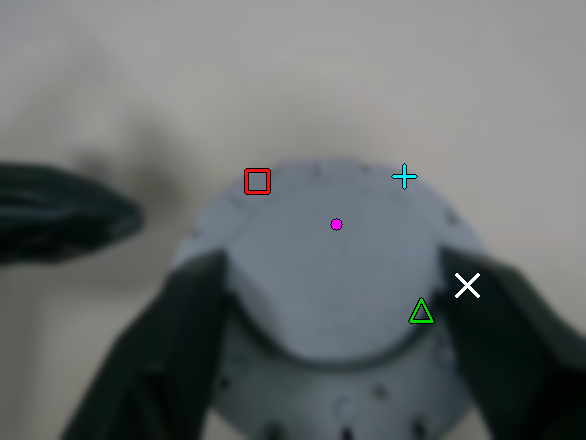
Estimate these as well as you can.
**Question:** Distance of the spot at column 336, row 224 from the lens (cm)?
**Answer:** 10.0

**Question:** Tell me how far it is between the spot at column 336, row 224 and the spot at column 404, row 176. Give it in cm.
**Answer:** 3.3

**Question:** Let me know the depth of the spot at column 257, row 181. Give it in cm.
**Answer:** 11.6

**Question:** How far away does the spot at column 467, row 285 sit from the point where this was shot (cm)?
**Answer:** 8.0

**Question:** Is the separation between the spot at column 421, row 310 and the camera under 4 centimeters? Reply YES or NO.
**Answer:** NO

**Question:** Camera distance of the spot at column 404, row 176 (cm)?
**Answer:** 11.7

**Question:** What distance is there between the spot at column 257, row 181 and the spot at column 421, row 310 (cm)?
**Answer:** 6.1

